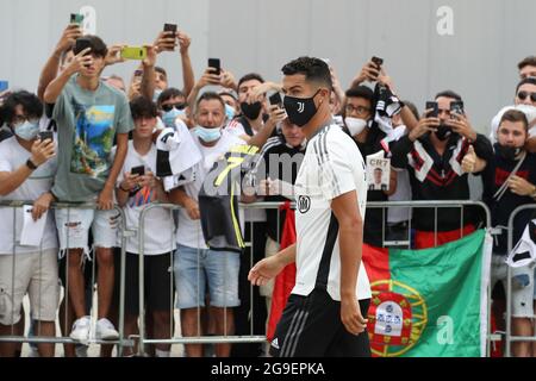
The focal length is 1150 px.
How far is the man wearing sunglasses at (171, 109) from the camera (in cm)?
972.7
